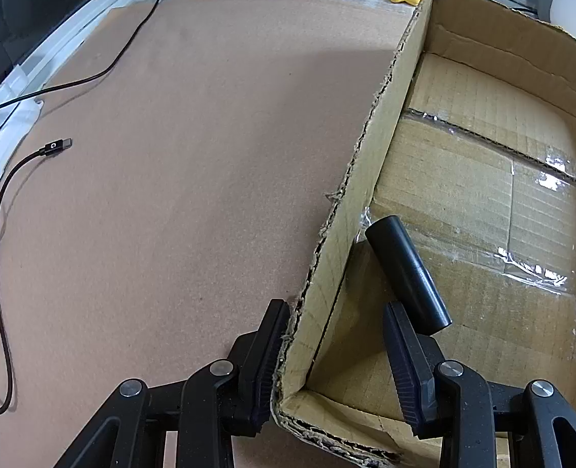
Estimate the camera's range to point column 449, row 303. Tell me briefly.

About 4.8 inches from the camera.

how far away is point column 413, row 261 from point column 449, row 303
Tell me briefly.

Just about 1.1 inches.

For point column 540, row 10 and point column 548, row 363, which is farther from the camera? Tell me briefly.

Point column 540, row 10, by depth.

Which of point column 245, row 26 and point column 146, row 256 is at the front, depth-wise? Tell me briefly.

point column 146, row 256

